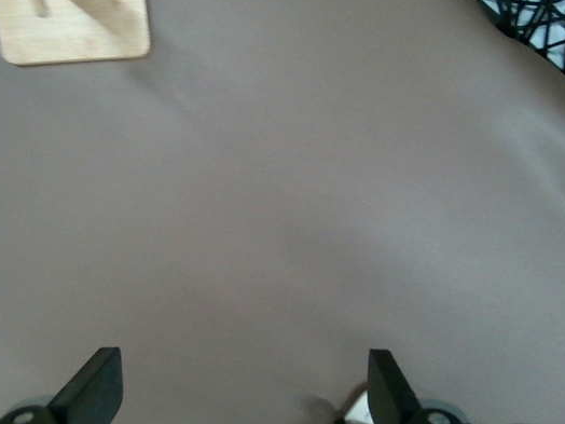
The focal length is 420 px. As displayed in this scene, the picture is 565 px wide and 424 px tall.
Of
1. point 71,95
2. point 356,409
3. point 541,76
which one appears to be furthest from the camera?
point 356,409

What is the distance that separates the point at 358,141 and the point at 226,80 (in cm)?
17.2

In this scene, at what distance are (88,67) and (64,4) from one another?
6.8cm

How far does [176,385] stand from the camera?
1.759ft

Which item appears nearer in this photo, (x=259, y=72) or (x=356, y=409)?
(x=259, y=72)

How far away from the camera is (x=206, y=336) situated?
52.9 cm

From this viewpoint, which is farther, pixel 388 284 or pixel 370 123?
pixel 388 284

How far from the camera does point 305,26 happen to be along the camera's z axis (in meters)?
0.48

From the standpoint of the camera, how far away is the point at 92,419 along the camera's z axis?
12.6cm

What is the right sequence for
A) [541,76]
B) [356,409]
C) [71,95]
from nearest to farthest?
[71,95] < [541,76] < [356,409]

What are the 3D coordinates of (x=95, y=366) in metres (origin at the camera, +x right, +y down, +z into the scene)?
(-0.060, 0.050, 0.132)

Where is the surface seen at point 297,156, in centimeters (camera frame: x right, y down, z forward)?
(1.7, -6.6, 50.4)

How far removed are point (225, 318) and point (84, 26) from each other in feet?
1.24

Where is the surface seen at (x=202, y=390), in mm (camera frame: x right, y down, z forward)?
(-105, 233, 541)

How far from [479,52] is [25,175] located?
1.826ft

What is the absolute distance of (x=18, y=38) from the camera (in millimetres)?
448

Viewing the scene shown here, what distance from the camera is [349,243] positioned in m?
0.53

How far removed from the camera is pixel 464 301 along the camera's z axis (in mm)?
554

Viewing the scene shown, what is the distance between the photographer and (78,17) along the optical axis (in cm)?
45.0

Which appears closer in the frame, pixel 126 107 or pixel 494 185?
pixel 126 107

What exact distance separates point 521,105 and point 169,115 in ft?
1.40

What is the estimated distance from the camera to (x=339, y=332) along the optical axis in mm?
545

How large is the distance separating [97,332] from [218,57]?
367 millimetres
